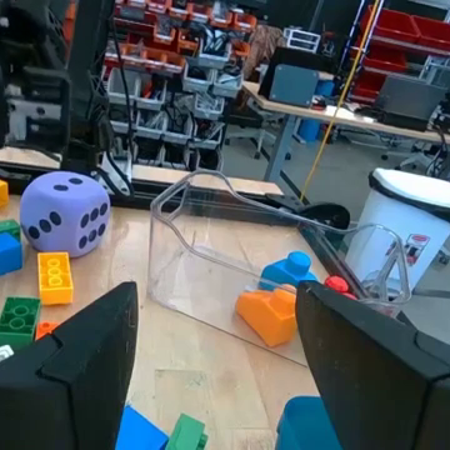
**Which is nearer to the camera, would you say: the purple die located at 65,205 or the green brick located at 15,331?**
The green brick is closer.

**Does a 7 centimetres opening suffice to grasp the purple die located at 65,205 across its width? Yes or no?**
no

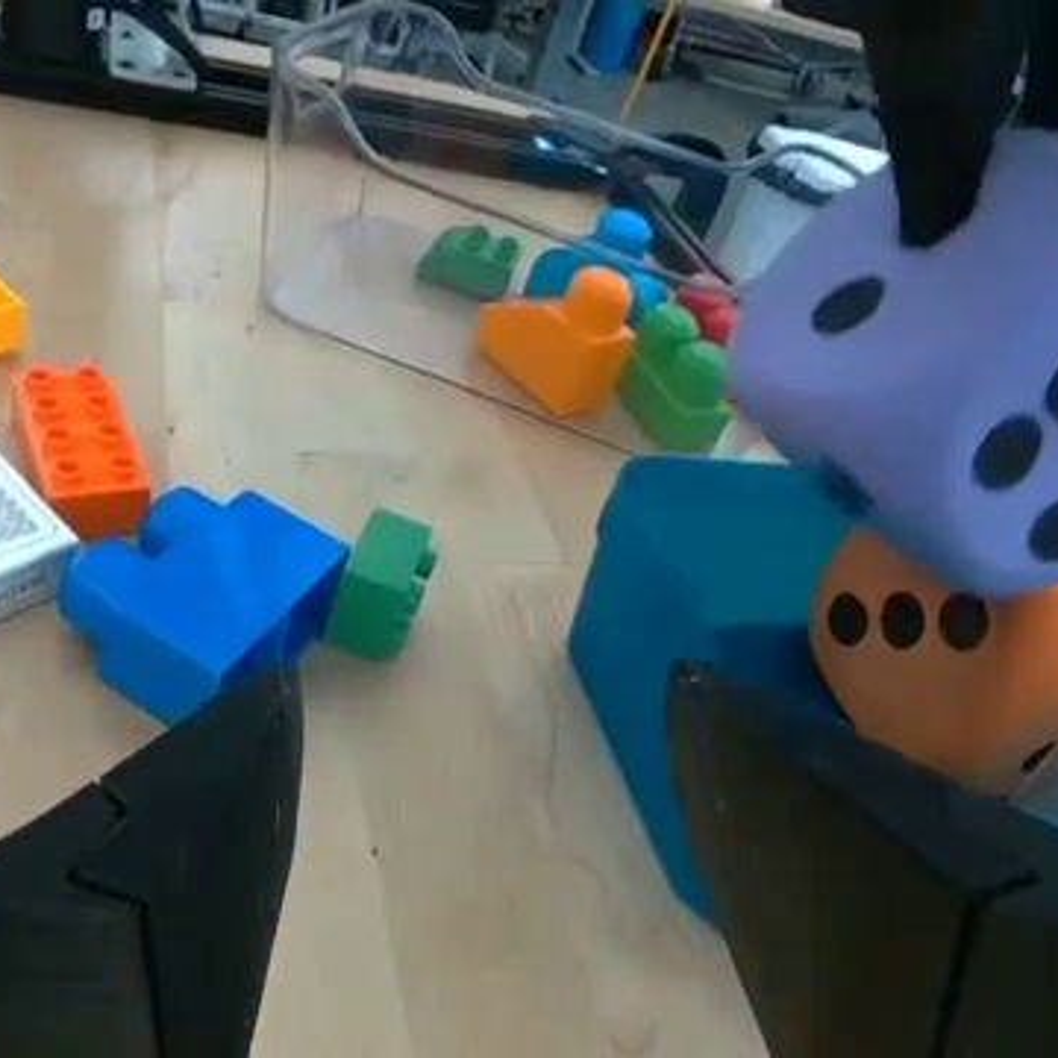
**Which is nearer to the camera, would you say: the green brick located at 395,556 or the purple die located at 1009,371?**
The purple die is closer.

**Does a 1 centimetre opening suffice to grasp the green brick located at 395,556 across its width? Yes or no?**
no

